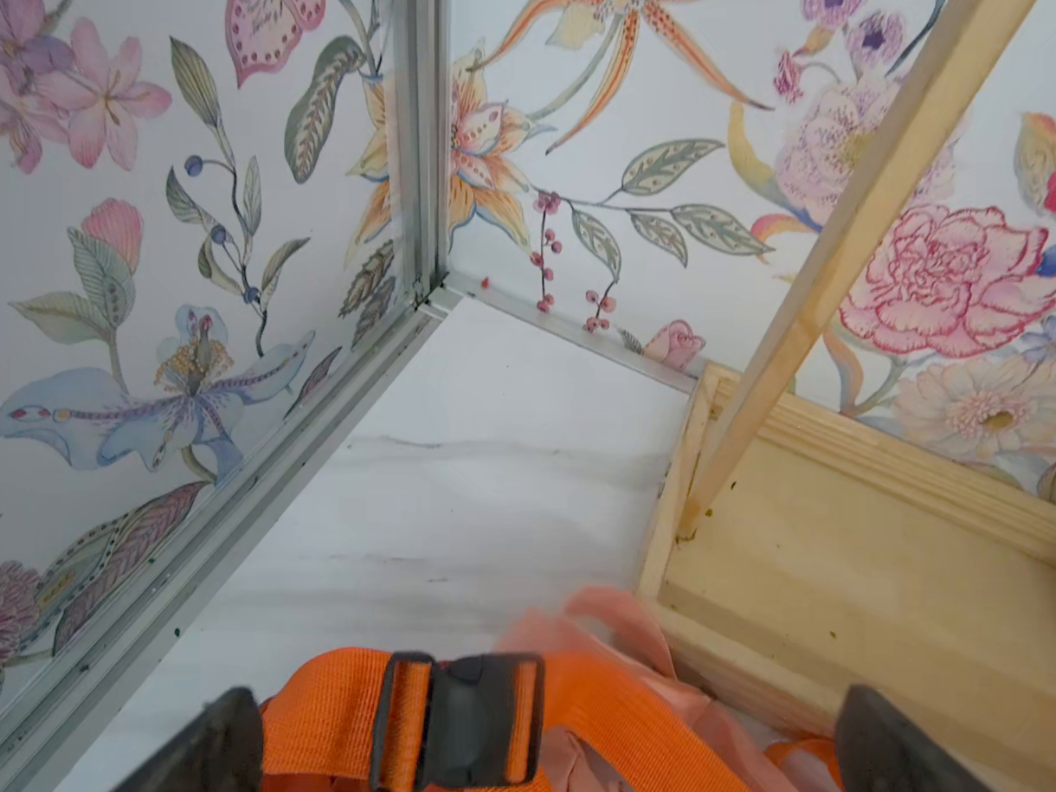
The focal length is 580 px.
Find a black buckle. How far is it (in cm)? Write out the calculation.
Position in the image: (454, 723)
Edges: (373, 726), (542, 727)
Span in pixels = √((542 - 373)² + (727 - 726)²) = 169 px
Actual span ≈ 6.1 cm
Depth = focal length · actual span / span in pixels = 580 · 6.1 / 169 = 20.9 cm
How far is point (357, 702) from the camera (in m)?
0.20
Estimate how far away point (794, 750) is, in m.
0.35
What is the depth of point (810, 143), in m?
0.43
